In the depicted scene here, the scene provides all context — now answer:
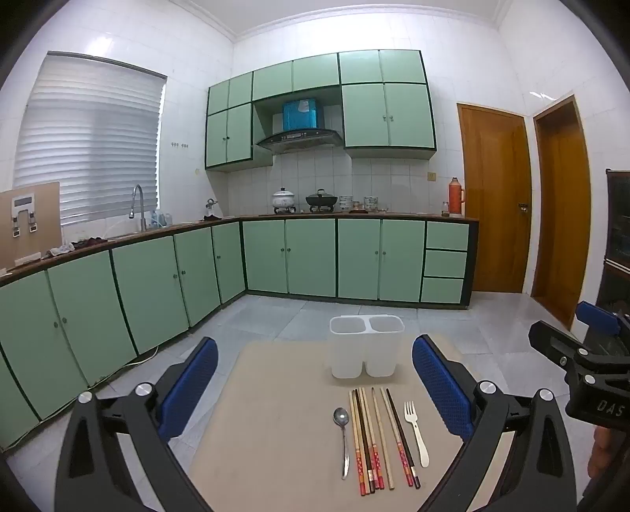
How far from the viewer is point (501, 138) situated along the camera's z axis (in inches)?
66.42

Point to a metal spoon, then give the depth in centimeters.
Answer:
[343,437], 32.7 centimeters

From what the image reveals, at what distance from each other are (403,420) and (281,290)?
200.0 centimetres

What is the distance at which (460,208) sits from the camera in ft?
5.829

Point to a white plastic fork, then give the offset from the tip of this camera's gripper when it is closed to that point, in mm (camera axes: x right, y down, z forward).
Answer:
(416, 431), offset (174, 245, 184)

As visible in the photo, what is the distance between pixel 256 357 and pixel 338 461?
0.341 m

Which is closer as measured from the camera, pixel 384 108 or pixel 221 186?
pixel 384 108

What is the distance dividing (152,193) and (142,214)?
0.319 m

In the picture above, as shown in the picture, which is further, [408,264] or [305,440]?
[408,264]

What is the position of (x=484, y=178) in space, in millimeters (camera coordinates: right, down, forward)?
(1732, -908, 1884)

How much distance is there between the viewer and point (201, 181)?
90.52 inches

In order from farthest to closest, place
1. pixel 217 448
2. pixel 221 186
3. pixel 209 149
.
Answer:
pixel 221 186 → pixel 209 149 → pixel 217 448

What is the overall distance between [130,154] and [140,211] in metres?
0.520

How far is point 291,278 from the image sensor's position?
7.287 feet

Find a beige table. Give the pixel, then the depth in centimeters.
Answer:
(276, 414), 38.3 centimeters

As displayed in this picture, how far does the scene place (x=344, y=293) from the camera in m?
2.099

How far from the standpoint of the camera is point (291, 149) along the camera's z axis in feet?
7.696

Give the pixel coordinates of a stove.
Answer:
[321,209]

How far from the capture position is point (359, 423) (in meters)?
0.355

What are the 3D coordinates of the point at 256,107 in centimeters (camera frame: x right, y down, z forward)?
(-59.8, -166.1, 205.5)

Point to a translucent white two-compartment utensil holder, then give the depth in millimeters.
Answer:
[366, 347], 462 millimeters

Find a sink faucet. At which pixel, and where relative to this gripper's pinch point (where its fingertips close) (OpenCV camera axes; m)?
(143, 219), offset (-1.353, -0.419, 1.398)

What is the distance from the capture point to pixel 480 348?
1.253m
